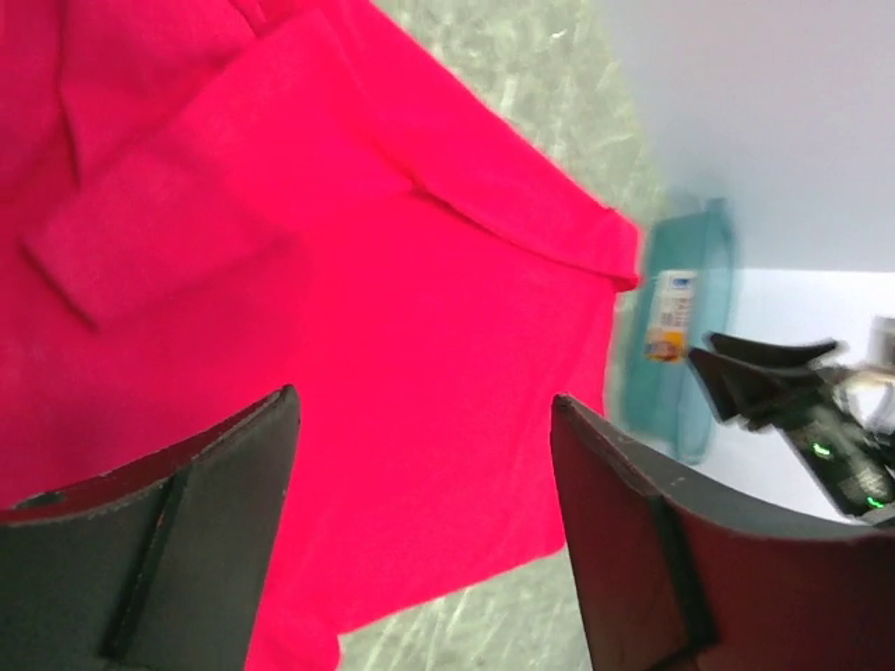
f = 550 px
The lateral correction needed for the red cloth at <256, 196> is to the left.
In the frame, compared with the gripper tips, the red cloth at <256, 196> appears higher.
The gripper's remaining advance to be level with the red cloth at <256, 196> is 12.9 centimetres.
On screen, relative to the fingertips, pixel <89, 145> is higher.
